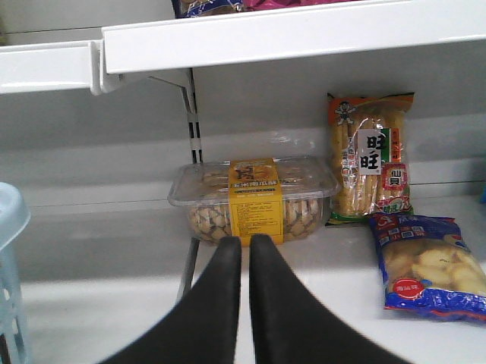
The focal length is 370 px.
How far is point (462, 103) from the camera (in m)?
0.605
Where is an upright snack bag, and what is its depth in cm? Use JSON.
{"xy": [372, 155], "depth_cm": 57.0}
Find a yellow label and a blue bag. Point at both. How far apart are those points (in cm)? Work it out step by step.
Yellow label: at (254, 199), depth ~ 49.9 cm
Blue bag: at (429, 262), depth ~ 42.5 cm
Gap in the image plane ~ 20.5 cm
Depth gap = 49.9 - 42.5 = 7.4 cm
Straight-line distance = sqrt(gap in the image plane**2 + depth gap**2) = sqrt(20.5**2 + 7.4**2) = 21.8 cm
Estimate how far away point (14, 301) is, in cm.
27.7
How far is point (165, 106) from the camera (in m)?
0.617
